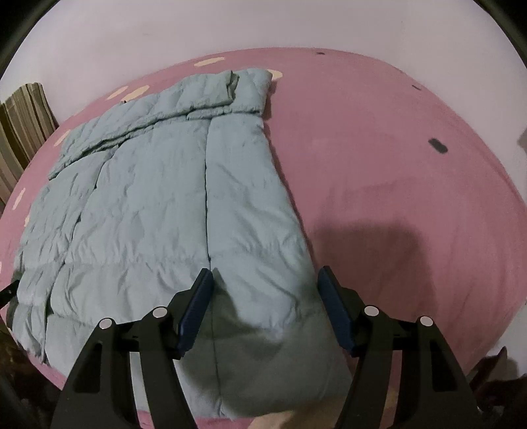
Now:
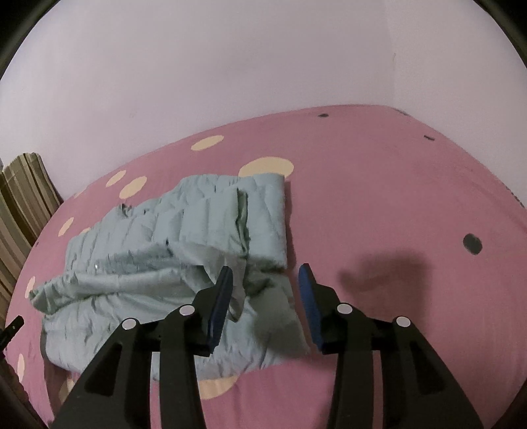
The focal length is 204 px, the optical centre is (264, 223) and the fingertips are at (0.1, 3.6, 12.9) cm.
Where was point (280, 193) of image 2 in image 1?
[266, 78]
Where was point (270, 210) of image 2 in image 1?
[256, 84]
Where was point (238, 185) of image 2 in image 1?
[233, 73]
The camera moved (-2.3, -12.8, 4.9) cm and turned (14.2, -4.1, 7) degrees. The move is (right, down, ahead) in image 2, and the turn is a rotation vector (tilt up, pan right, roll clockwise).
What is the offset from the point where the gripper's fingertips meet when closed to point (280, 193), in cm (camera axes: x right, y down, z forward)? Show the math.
In image 1: (266, 78)
Lens distortion: too large to triangulate
Estimated depth ≈ 29.0 cm
Right of the camera = (x − centre x) × depth / focal length = (280 − 264) × 29.0 / 204 = 2.3 cm
Down from the camera = (y − centre y) × depth / focal length = (193 − 223) × 29.0 / 204 = -4.3 cm
From the fingertips = (right, down, depth) − fingertips = (2.3, -4.3, 29.0) − (0.1, 3.6, 12.9) = (2.2, -7.9, 16.1) cm
If I closed now, would that point be between the fingertips? no
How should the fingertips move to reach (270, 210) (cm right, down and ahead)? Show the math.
In image 1: (256, 84)
Lens distortion: too large to triangulate
Estimated depth ≈ 26.2 cm
Right of the camera = (x − centre x) × depth / focal length = (270 − 264) × 26.2 / 204 = 0.8 cm
Down from the camera = (y − centre y) × depth / focal length = (210 − 223) × 26.2 / 204 = -1.7 cm
From the fingertips = (right, down, depth) − fingertips = (0.8, -1.7, 26.2) − (0.1, 3.6, 12.9) = (0.7, -5.3, 13.3) cm
If I closed now, would that point be between the fingertips? no
